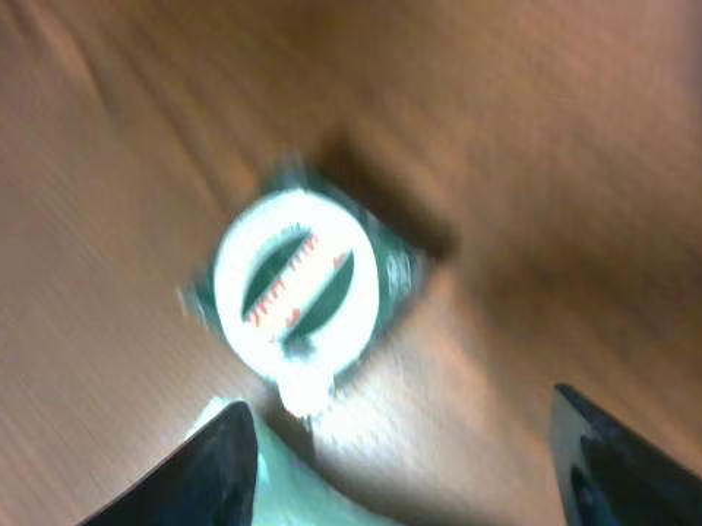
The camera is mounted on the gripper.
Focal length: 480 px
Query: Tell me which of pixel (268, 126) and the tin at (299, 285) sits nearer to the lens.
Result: the tin at (299, 285)
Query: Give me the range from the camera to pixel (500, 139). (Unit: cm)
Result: 16.4cm
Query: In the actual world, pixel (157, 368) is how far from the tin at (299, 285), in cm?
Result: 8.0cm
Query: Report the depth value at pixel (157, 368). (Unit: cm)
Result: 19.6cm
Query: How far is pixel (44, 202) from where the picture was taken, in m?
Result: 0.216m
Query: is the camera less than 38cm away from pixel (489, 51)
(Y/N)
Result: Y
